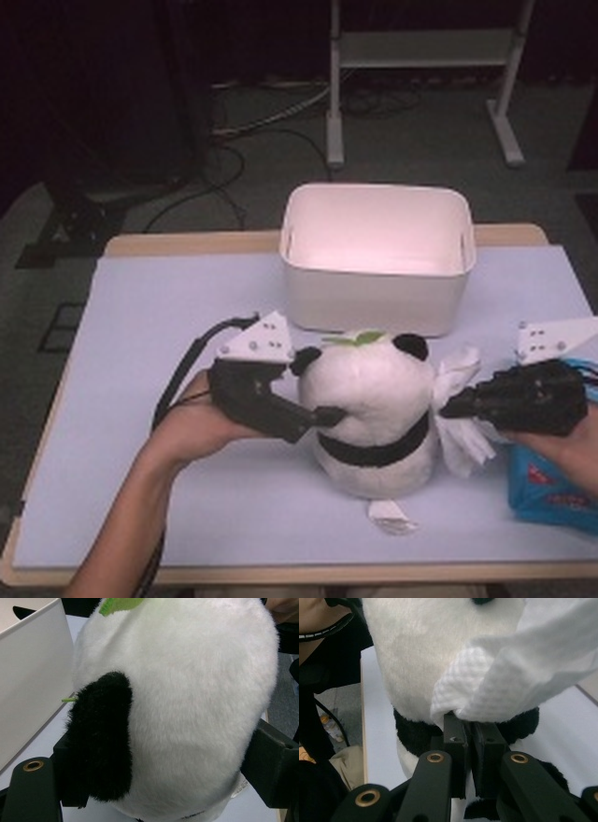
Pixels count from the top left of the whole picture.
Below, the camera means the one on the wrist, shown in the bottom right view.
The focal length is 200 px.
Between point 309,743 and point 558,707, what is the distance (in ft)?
1.867

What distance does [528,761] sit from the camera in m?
0.068

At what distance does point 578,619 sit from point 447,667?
0.171 ft

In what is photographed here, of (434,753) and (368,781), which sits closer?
(434,753)

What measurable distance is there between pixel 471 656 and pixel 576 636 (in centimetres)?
3.8

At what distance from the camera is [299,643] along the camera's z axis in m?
0.300

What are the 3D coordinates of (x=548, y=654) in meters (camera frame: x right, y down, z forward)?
(0.037, -0.021, 0.075)

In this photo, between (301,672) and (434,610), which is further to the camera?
(301,672)

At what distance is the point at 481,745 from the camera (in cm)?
7.6

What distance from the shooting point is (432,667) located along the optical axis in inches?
3.77

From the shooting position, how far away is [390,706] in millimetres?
358

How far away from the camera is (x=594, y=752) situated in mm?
236

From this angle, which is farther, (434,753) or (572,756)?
(572,756)

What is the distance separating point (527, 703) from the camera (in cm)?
8.5

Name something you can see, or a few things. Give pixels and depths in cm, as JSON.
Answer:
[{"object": "white tissue", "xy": [527, 668], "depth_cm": 7.7}]

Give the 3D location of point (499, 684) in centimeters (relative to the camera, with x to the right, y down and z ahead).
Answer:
(2.0, -1.0, 8.1)

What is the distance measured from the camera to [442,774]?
6.1cm

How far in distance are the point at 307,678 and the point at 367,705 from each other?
0.497ft
